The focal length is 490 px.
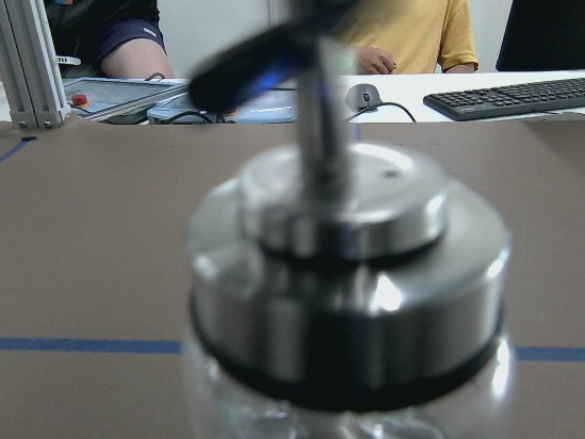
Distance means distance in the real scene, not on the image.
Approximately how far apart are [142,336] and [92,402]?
50 millimetres

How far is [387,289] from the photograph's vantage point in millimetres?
224

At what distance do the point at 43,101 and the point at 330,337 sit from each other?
1.790ft

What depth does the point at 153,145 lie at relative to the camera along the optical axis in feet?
1.903

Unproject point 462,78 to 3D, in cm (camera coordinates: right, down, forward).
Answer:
(42.1, -34.9, 121.0)

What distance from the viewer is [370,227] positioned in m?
0.220

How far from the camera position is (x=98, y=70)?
5.064ft

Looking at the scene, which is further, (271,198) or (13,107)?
(13,107)

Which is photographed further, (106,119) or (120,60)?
(120,60)

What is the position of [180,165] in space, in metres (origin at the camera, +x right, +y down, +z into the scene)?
(-0.119, -0.057, 0.524)

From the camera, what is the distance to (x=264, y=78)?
179 mm

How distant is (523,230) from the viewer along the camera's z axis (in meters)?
0.391

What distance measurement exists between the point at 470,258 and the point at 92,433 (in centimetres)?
21.5

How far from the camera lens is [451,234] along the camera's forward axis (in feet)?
0.920

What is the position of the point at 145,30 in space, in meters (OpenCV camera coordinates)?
(-0.457, -0.589, 1.519)

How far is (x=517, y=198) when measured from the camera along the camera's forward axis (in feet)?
1.436

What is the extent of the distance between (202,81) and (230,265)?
3.67 inches

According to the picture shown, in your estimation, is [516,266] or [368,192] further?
[516,266]

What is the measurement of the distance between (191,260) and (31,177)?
0.253m

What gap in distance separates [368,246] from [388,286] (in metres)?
0.021

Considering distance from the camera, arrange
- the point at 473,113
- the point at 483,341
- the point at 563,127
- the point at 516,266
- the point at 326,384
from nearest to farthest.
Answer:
1. the point at 326,384
2. the point at 483,341
3. the point at 516,266
4. the point at 563,127
5. the point at 473,113

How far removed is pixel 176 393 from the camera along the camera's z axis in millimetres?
259

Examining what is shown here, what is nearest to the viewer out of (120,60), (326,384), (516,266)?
(326,384)
